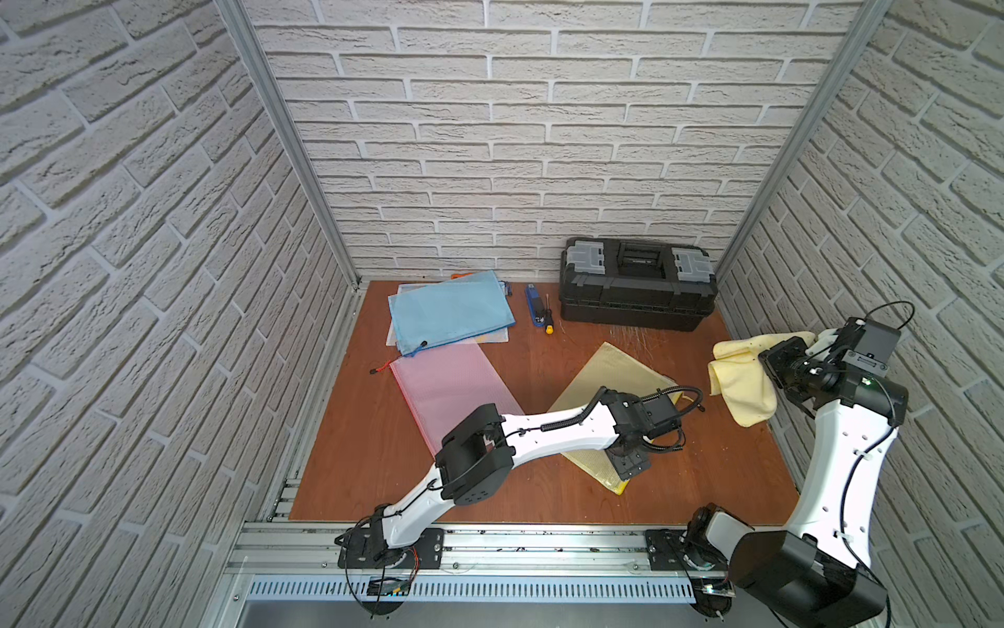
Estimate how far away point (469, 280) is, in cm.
122.0
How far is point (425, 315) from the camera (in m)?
1.13
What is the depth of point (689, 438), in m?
0.91
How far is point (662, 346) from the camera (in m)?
1.08
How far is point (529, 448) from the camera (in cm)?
51.8
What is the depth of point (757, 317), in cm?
106.1
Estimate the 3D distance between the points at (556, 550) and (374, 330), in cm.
74.0
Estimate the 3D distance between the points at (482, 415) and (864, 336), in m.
0.52
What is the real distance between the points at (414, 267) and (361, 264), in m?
0.17
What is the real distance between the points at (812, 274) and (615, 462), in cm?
62.8
